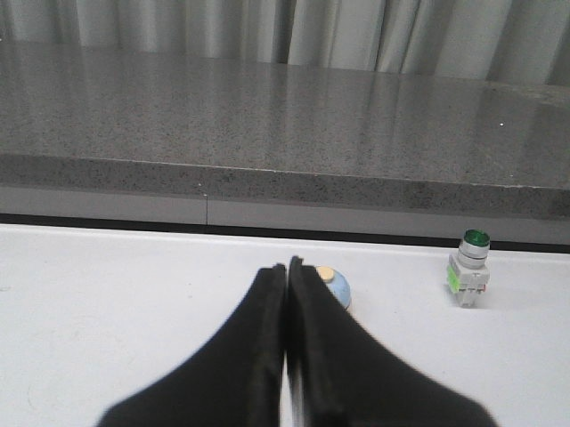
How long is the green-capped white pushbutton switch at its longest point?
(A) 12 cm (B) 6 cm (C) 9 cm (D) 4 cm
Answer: (C)
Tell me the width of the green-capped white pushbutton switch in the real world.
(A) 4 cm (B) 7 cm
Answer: (A)
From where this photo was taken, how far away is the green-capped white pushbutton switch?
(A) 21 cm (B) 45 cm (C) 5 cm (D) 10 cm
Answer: (B)
